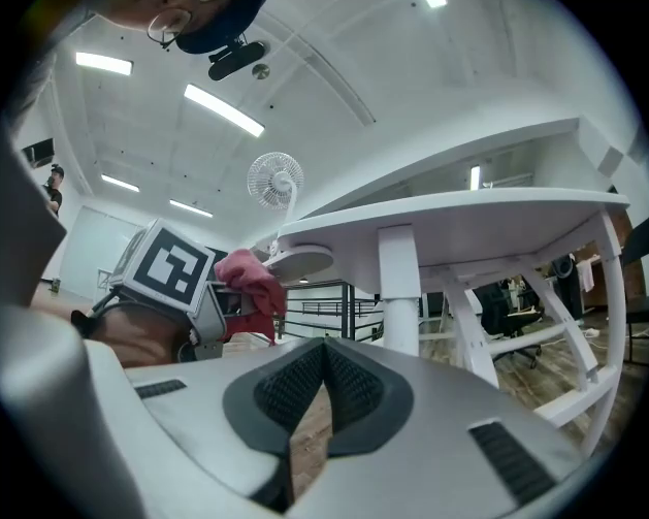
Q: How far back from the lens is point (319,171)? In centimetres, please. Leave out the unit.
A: 259
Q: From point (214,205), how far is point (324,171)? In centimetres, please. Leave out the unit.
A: 415
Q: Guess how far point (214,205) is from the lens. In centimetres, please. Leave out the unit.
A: 438
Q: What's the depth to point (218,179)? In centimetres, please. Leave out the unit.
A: 336
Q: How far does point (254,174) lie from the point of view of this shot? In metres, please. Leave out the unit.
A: 0.32
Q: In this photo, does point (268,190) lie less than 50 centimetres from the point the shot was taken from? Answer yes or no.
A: yes
